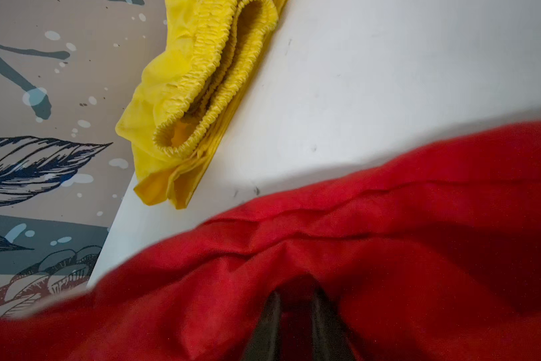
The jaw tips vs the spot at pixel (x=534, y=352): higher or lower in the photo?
higher

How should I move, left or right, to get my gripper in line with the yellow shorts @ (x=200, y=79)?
left

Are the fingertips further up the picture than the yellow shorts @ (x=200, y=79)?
no

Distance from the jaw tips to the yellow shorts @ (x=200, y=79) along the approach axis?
126 millimetres

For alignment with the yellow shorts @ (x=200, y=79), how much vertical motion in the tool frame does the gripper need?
69 millimetres up

